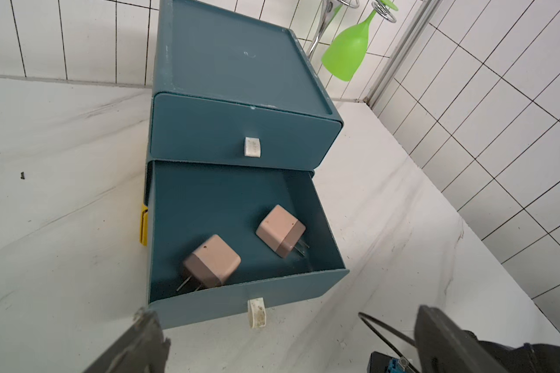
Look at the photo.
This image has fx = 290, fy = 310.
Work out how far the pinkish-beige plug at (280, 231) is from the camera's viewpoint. 0.385m
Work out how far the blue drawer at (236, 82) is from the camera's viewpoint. 0.290m
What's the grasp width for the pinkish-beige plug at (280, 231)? 0.053m
